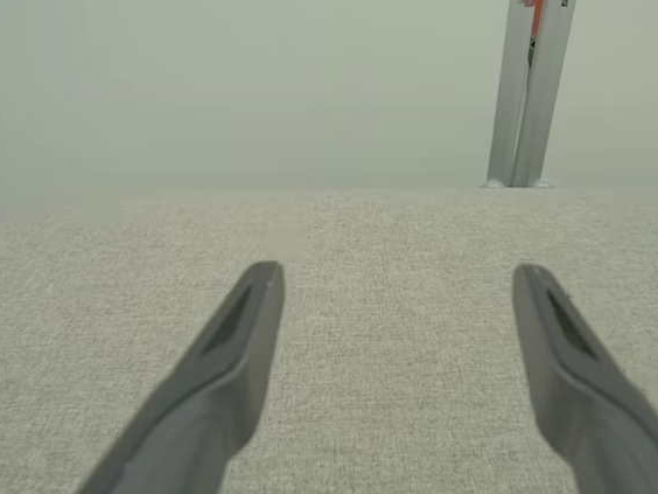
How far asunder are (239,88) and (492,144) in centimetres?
33.1

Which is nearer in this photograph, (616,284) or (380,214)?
(616,284)

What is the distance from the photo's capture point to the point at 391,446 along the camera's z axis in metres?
0.233

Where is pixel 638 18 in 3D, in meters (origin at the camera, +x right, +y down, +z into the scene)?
(0.368, -0.273, 0.647)

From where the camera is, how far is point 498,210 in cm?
41.1

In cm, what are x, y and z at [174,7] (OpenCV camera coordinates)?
(-17.5, -27.4, 66.9)

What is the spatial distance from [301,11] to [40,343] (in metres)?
0.498

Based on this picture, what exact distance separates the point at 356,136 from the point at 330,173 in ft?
0.203

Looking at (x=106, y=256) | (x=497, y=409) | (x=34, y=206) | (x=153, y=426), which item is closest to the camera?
(x=153, y=426)

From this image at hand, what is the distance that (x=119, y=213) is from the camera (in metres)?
0.428

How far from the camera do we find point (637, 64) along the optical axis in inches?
26.53

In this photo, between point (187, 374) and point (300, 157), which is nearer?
point (187, 374)

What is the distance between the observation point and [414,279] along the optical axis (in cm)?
33.0

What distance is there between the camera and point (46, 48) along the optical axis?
70.1 centimetres

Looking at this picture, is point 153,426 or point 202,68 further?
point 202,68

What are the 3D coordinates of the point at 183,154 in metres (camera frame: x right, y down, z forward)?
(-0.187, -0.121, 0.764)

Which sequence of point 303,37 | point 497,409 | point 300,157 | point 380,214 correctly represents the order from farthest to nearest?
point 300,157 → point 303,37 → point 380,214 → point 497,409

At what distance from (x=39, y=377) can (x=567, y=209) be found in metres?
0.355

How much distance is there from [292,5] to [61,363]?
20.07 inches

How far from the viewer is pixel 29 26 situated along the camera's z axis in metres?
0.687

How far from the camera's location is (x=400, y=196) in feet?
1.450

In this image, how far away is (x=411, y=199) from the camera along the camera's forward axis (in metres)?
0.437

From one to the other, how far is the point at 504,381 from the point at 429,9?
52.4 centimetres
